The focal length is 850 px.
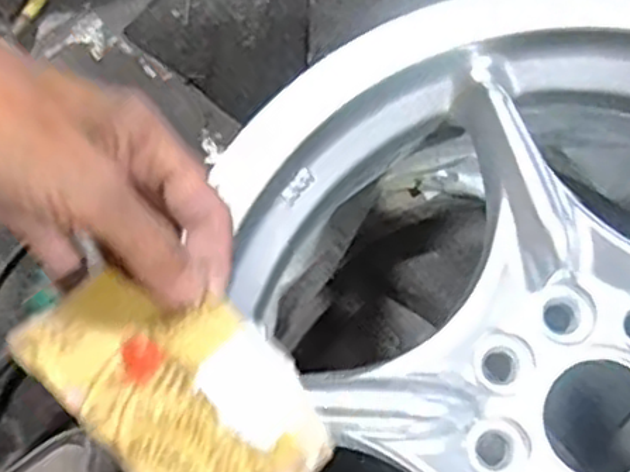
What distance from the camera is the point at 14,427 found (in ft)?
2.283

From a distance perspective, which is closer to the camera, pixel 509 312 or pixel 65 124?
pixel 65 124

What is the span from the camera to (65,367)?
0.316m

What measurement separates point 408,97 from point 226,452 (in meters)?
0.200

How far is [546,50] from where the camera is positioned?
421 millimetres

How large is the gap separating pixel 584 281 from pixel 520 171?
0.061 meters

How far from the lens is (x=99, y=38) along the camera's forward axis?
81.5cm

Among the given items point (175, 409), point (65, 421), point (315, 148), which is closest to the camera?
point (175, 409)

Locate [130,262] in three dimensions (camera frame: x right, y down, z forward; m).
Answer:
(-0.064, 0.009, 0.300)

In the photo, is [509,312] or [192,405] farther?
[509,312]

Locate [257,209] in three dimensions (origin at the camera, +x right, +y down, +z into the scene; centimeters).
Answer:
(-2.7, -1.3, 39.8)

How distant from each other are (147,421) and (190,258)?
6.2 centimetres

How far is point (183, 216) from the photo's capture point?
328 mm

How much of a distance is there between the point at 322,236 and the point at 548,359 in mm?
179

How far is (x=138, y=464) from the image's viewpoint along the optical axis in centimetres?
30.9

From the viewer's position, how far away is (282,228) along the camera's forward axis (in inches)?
16.32

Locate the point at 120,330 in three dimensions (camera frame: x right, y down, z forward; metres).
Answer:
(-0.073, 0.036, 0.326)

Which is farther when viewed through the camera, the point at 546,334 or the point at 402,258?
the point at 402,258

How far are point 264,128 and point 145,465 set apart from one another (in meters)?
0.162

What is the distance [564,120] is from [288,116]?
162mm

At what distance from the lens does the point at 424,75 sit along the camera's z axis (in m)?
0.415

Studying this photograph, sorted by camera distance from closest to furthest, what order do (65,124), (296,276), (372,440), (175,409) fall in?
(65,124) → (175,409) → (372,440) → (296,276)

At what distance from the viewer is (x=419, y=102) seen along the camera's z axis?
425 millimetres
